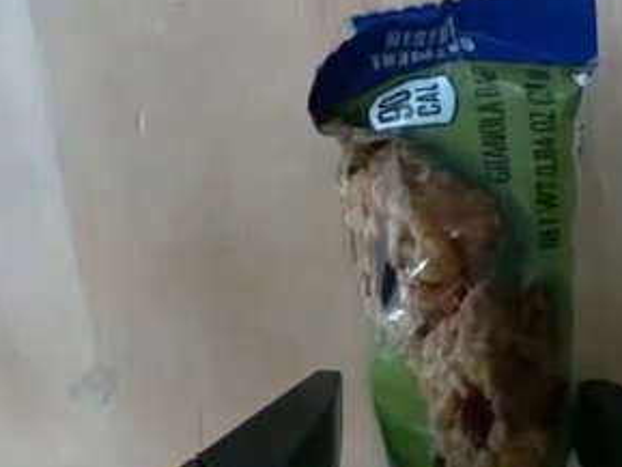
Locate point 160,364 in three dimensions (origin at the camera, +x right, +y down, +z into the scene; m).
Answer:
(-0.025, 0.022, 0.121)

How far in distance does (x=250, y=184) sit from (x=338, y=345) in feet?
0.096

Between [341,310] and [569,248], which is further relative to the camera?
[341,310]

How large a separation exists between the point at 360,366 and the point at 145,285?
1.51 inches

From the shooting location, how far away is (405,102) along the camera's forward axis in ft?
0.276

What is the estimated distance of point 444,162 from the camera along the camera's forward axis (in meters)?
0.082

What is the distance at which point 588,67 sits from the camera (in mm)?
80

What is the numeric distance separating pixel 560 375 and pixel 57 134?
88 millimetres

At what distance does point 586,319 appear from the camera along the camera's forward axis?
0.101m

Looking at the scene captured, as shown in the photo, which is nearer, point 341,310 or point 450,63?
point 450,63

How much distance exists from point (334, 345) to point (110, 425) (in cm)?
4.3

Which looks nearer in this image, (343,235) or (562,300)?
(562,300)

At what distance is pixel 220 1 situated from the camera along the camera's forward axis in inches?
4.42

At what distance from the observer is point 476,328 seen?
0.081m

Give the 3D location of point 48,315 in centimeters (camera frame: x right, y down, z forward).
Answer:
(-4.4, 1.4, 12.6)

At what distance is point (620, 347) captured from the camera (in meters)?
0.100

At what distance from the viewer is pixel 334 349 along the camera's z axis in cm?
11.2

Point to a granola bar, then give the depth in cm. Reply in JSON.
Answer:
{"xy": [463, 306], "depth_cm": 8.1}
